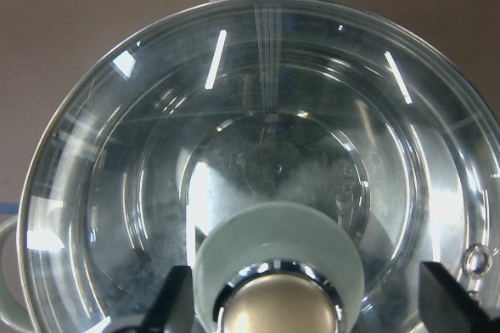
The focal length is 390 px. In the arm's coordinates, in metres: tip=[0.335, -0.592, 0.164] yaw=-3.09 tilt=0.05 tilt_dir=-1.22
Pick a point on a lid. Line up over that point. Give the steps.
Lid: pixel (396, 132)
Going straight down, the gripper lands at: (303, 274)
Offset right in the image ≈ 0.061 m
Offset up in the image ≈ 0.052 m
Image right, in the arm's axes = (cos(yaw), sin(yaw)) = (cos(-3.09), sin(-3.09)) = (-0.999, -0.052)
Image up, in the arm's axes = (-sin(yaw), cos(yaw)) = (0.052, -0.999)
Move = offset right × image right + offset up × image up = 0.061 × (-0.999, -0.052) + 0.052 × (0.052, -0.999) = (-0.058, -0.055) m
Target = tip + move = (0.335, -0.592) + (-0.058, -0.055) = (0.277, -0.647) m
Distance to move = √((-0.058)² + (-0.055)²) = 0.080 m
Lined up to begin with (within 0.02 m)? 0.080 ≥ 0.02, so no
